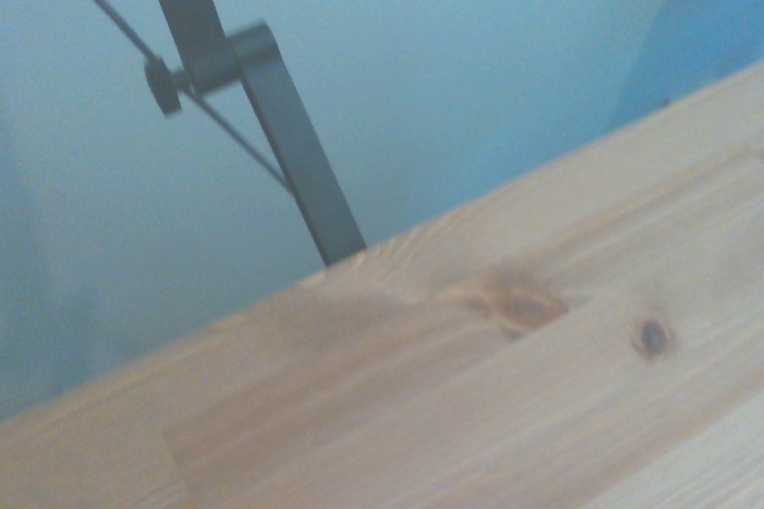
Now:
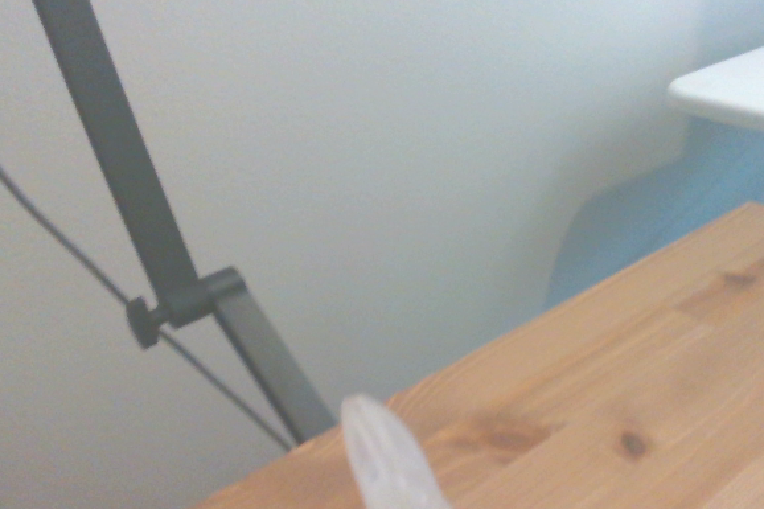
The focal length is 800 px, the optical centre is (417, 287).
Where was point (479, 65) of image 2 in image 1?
out of view
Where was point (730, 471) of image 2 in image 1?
[747, 391]
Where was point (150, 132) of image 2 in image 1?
out of view
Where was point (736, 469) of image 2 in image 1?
[755, 390]
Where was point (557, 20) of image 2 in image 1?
out of view
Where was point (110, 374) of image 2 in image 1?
[149, 102]
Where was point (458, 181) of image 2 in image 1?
out of view
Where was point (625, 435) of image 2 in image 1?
[648, 326]
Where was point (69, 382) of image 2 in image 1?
[106, 108]
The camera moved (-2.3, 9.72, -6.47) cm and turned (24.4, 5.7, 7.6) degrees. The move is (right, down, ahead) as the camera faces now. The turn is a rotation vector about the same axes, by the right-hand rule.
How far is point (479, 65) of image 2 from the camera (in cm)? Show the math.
Same point in image 1: out of view, so can't triangulate
Depth by eye ≈ 85.8 cm
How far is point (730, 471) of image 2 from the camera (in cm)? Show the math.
Same point in image 1: (747, 391)
Lens distortion: small
With the camera's turn undone = (747, 391) rotated by (-24.4, -5.7, -7.6) degrees = (734, 721)
Disparity in y = 721 - 471 = 250 px
Pixels from centre = 721 - 287 = 434 px
Depth = (focal length · move down - pixels from centre · move ahead) / disparity = (800 · 9.72 - 434 · (-6.47)) / 250 = (7776 - (-2807.98)) / 250 = 10583.98 / 250 = 42.3 cm
